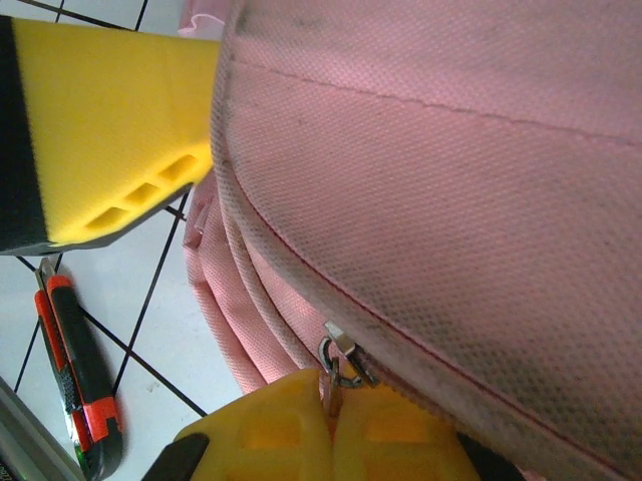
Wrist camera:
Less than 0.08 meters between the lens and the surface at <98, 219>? Nope
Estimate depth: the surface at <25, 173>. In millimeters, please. 94 millimeters
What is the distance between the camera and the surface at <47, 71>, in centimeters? 9.6 centimeters
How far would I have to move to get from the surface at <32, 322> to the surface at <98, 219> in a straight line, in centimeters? 28.1 centimeters
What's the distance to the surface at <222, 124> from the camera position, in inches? 4.1 inches
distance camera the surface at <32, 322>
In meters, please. 0.315 meters
